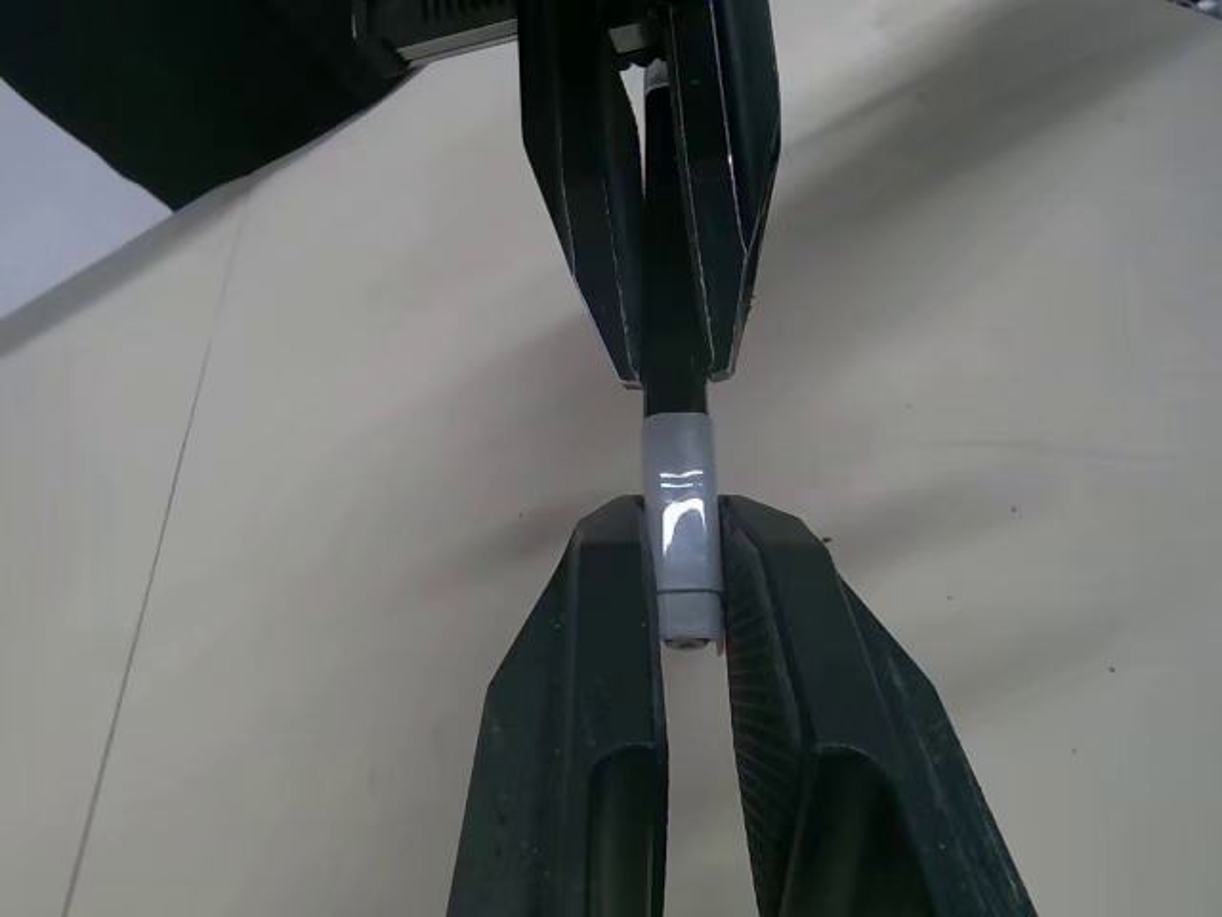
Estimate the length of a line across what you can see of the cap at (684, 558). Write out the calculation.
Actual size ≈ 2.9 cm
Edges: (675, 414), (690, 646)
Size in the image = √((690 - 675)² + (646 - 414)²) = 232 px
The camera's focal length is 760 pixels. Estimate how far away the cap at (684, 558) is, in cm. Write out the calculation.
Depth = focal length × actual size / size in the image = 760 × 2.9 / 232 = 9.5 cm
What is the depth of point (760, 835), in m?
0.07
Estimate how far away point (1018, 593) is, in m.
0.14
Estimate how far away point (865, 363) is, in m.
0.19
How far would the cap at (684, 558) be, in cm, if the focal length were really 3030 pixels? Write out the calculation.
Depth = focal length × actual size / size in the image = 3030 × 2.9 / 232 = 37.9 cm
